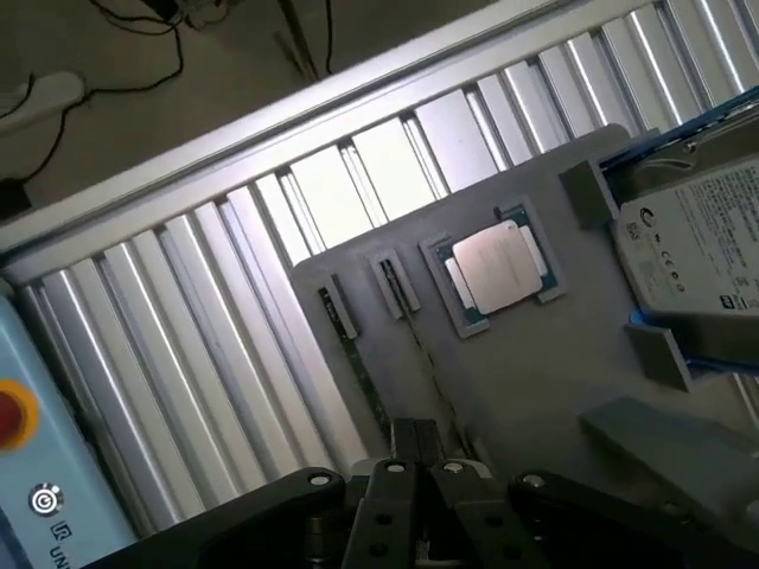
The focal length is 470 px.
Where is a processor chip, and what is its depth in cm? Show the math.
Position in the image: (498, 267)
Endpoints: (481, 231), (514, 303)
Span in pixels = sqrt((514 - 481)^2 + (303 - 231)^2) = 79 px
True span: about 4.2 cm
Distance from the camera = focal length * true span / span in pixels = 470 * 4.2 / 79 = 25.0 cm
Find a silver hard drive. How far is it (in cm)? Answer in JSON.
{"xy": [700, 248], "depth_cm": 19.3}
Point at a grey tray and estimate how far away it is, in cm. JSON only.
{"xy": [533, 381], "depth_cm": 26.3}
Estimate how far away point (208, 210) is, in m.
0.273
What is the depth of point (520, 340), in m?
0.263
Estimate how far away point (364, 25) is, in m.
1.081
